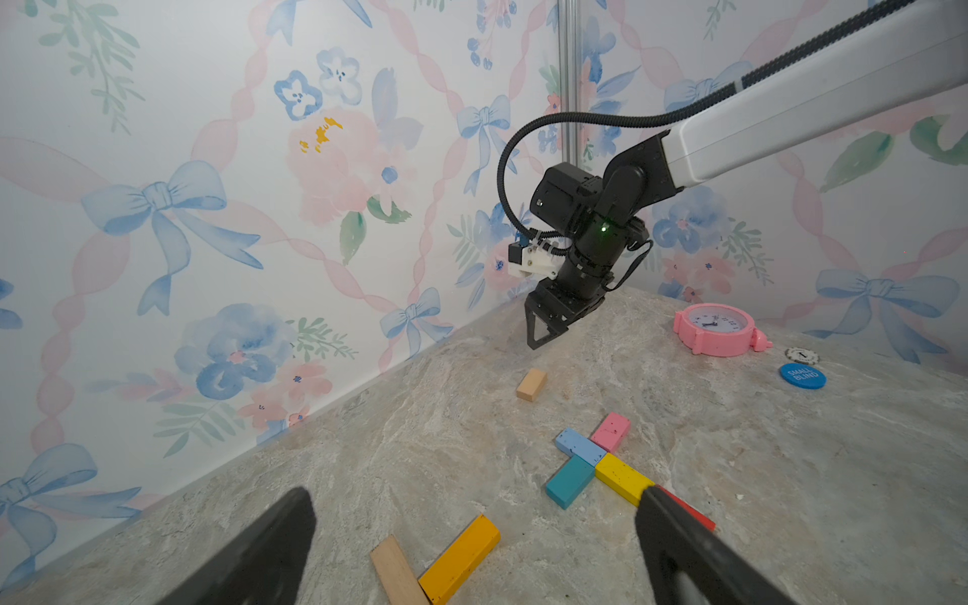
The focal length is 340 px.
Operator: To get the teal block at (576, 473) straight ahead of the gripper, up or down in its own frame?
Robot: The gripper should go down.
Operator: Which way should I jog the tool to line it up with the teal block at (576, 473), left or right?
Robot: The teal block at (576, 473)? right.
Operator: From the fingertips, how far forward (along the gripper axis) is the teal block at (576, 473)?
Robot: Close to 0.220m.
